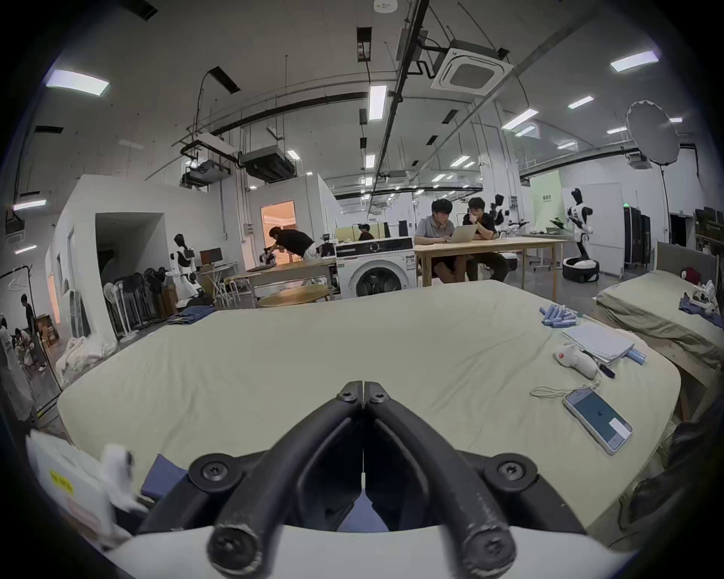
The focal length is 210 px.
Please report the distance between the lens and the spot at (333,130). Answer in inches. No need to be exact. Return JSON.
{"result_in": 255}
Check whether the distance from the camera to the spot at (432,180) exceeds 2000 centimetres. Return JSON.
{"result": false}
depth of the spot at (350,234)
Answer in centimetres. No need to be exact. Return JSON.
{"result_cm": 737}
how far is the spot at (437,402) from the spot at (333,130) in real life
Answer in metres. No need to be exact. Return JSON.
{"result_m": 8.72}
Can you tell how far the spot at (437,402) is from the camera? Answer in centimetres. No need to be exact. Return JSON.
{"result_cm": 34}
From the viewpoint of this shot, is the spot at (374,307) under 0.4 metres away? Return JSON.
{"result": false}
